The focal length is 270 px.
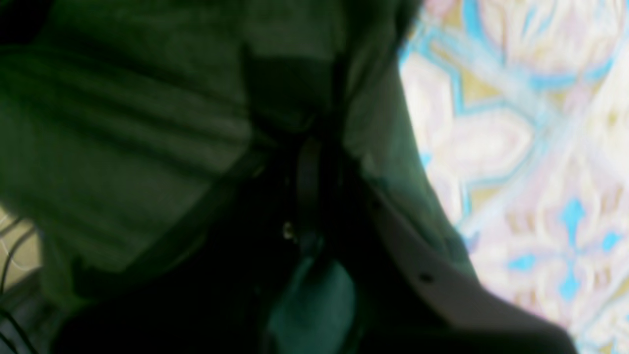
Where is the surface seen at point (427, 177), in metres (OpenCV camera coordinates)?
(0.049, 0.000, 0.117)

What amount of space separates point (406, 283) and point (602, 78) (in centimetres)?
12.1

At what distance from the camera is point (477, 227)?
0.128m

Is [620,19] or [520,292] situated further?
[520,292]

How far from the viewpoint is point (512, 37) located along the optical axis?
101 millimetres

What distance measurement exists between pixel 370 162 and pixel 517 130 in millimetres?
64

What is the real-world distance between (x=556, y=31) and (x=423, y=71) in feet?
0.162

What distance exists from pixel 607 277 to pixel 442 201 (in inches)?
3.93

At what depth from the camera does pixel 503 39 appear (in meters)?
0.101

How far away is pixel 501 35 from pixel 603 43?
0.126 feet

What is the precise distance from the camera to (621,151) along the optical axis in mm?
112

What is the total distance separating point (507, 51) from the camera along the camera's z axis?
0.102 metres

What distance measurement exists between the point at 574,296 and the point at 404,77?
0.147 meters

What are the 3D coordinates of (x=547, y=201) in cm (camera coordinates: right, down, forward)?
(10.7, 1.1, 12.2)

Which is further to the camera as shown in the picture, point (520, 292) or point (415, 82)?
point (520, 292)

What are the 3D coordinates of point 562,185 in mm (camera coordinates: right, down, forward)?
(111, 4, 119)

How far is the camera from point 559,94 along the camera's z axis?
0.348ft

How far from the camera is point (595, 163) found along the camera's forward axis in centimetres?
11.5

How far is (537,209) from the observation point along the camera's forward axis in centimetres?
12.3

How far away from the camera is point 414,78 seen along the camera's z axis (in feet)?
0.348
